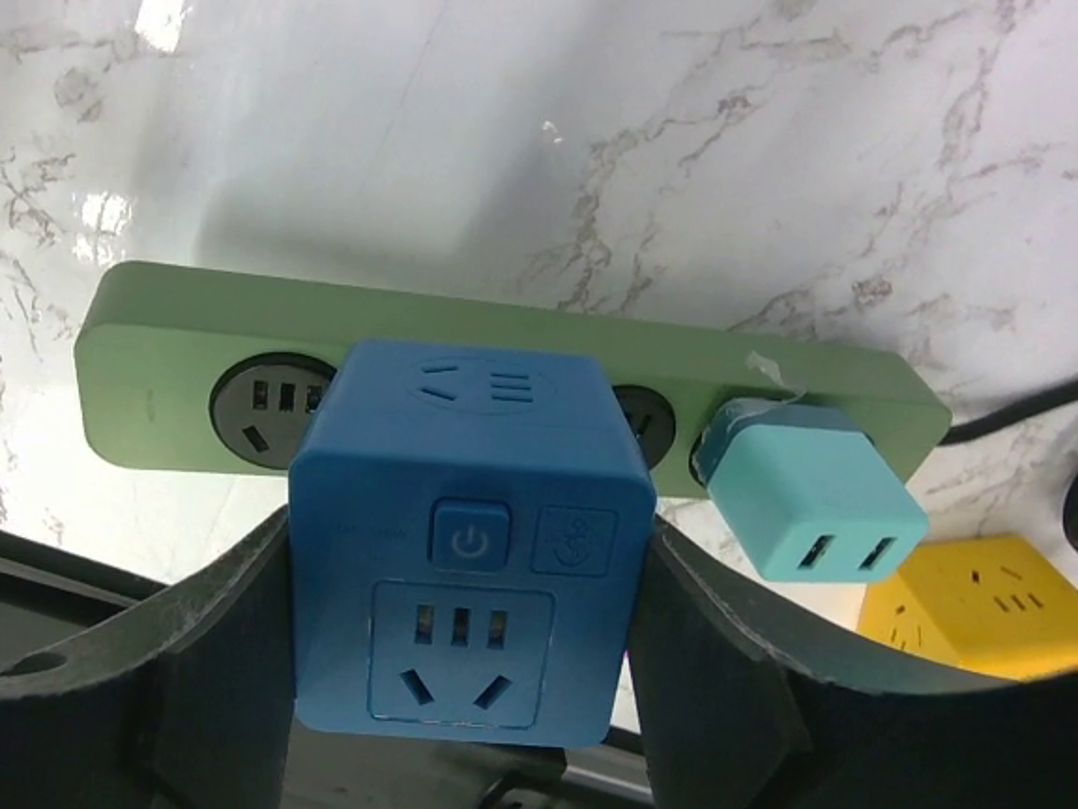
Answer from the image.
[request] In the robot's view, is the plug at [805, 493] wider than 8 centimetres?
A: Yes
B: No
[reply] B
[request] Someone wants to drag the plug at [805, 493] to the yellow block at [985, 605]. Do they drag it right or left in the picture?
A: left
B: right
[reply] B
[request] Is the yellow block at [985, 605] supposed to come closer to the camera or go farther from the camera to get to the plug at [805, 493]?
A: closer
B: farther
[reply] A
